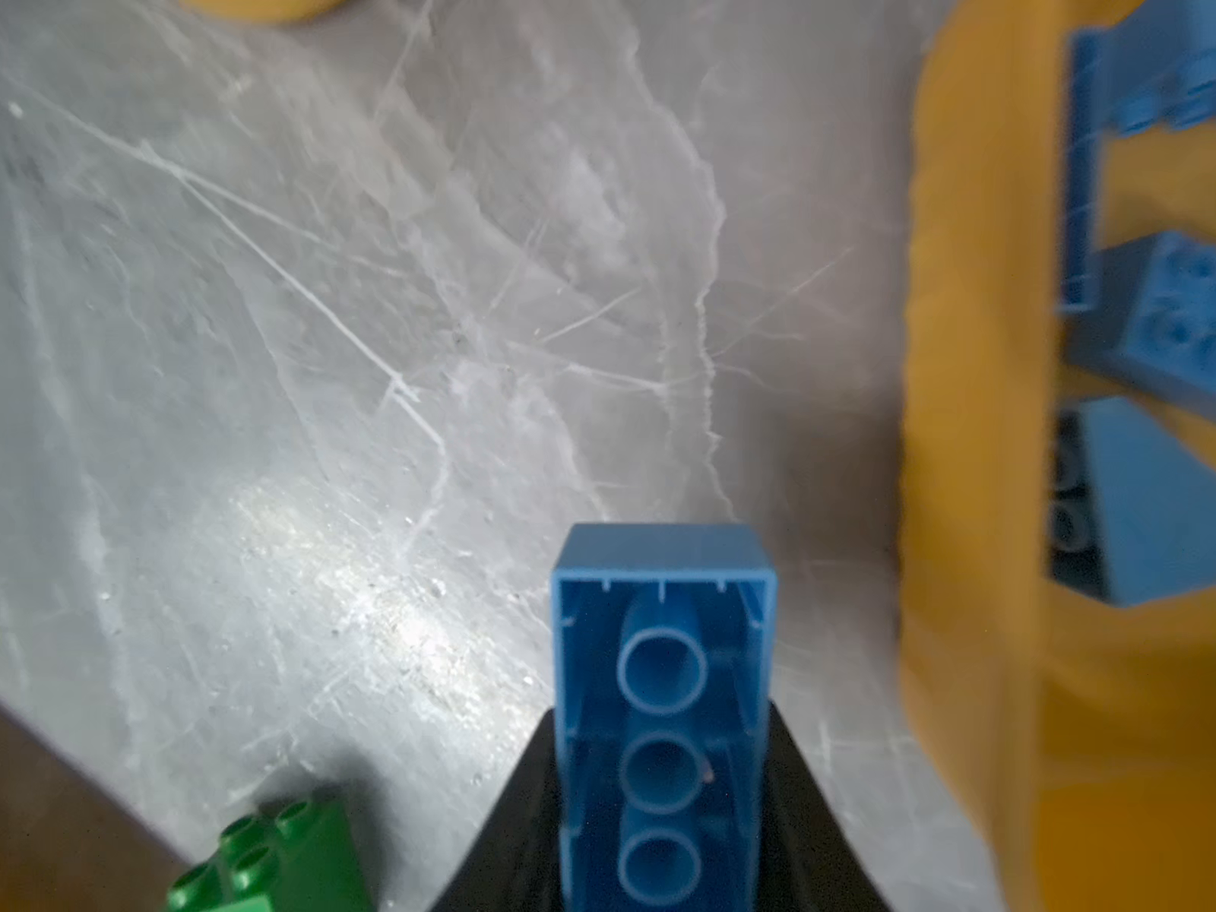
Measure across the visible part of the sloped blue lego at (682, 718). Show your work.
Real size ≈ 3.0 cm
Edge pixels: (555, 718), (767, 718)
Apparent size = 767 − 555 = 212 px
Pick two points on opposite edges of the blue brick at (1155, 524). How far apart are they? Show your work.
Real size ≈ 4.2 cm
Edge pixels: (1149, 416), (1160, 597)
Apparent size = √((1160 − 1149)² + (597 − 416)²) = 181 px
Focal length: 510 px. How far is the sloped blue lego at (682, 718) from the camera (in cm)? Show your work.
Distance from the camera = focal length × real size / apparent size = 510 × 3.0 / 212 = 7.2 cm
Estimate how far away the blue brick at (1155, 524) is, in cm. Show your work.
Distance from the camera = focal length × real size / apparent size = 510 × 4.2 / 181 = 11.8 cm
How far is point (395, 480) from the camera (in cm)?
15.0
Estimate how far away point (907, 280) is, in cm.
15.4
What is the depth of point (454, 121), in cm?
14.6
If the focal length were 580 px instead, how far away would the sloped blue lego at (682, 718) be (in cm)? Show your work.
Distance from the camera = focal length × real size / apparent size = 580 × 3.0 / 212 = 8.2 cm
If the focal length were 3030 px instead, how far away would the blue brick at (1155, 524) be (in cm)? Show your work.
Distance from the camera = focal length × real size / apparent size = 3030 × 4.2 / 181 = 70.3 cm
